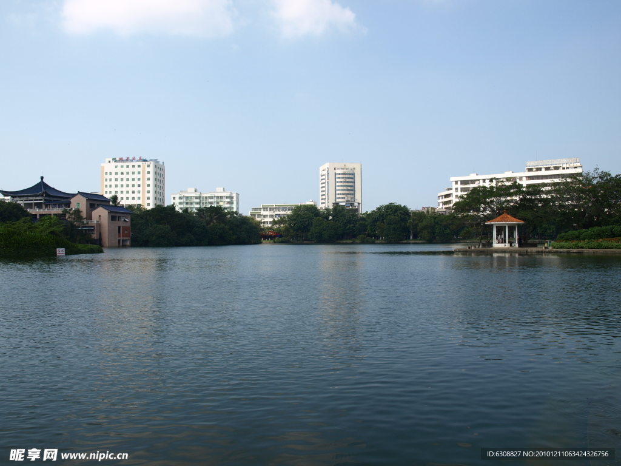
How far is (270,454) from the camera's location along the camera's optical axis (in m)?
5.50

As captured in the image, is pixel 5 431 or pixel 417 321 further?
pixel 417 321

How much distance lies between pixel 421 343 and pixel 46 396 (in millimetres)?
7141

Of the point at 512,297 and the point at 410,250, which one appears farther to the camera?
the point at 410,250

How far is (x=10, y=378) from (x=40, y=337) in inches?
136

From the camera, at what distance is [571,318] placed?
542 inches

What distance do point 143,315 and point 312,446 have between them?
10338 millimetres

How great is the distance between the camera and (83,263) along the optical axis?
4097 centimetres

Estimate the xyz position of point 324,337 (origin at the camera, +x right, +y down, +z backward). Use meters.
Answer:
(0.32, 2.38, -11.49)

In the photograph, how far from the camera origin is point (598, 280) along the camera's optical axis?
23.8m

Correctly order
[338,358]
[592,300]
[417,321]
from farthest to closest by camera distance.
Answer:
[592,300]
[417,321]
[338,358]

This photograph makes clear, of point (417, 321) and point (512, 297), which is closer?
point (417, 321)

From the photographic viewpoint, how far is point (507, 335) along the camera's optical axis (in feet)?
38.1

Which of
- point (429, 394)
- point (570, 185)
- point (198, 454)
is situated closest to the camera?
point (198, 454)

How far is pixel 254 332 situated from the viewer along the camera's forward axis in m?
12.0

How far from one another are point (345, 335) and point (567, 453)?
6451mm

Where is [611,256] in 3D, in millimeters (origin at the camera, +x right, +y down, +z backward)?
(26458, 2052, -44406)

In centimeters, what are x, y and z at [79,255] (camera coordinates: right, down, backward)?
(-2558, 245, -5588)

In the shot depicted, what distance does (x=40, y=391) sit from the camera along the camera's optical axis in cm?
764

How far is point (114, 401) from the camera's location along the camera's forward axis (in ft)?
23.4

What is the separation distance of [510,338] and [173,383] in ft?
24.2

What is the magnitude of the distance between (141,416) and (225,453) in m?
1.66

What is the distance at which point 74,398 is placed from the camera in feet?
24.0
